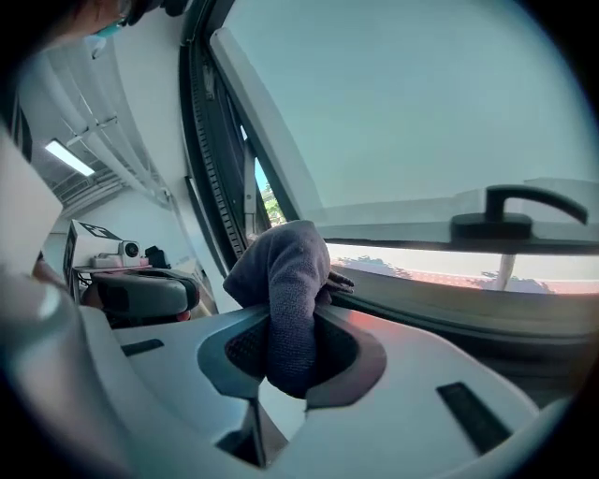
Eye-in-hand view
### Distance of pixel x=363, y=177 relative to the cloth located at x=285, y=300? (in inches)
9.2

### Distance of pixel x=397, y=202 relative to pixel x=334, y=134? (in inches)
6.3

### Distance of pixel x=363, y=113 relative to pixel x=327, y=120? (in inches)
2.7

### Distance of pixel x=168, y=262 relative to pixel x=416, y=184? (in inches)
173.8

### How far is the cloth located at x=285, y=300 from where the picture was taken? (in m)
0.080

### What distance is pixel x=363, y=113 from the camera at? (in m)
0.164

